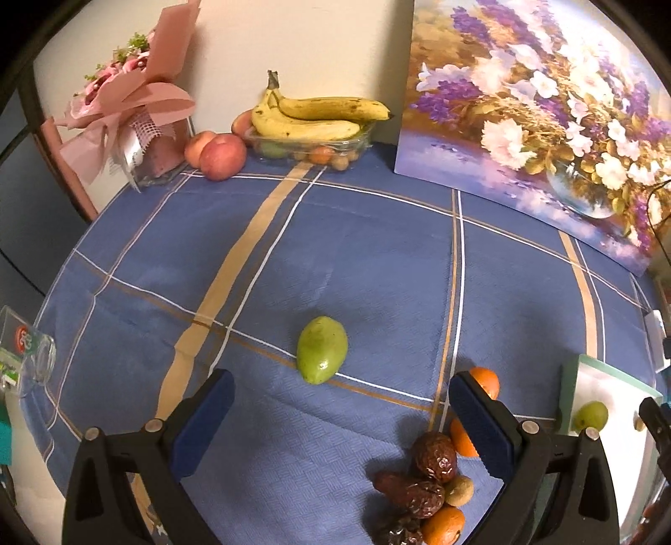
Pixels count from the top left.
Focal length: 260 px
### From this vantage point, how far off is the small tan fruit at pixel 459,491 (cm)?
13.2 cm

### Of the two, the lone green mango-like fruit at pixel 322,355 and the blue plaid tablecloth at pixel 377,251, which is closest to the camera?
The lone green mango-like fruit

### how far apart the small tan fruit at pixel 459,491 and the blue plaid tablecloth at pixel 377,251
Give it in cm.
23.3 cm

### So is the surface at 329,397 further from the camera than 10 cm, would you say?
Yes

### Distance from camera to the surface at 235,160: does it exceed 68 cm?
No

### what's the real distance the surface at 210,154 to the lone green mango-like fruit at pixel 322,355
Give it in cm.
32.7 cm

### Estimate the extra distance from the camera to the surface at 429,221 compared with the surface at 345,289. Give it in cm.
4.5 cm

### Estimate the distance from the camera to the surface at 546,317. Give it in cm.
21.8 cm

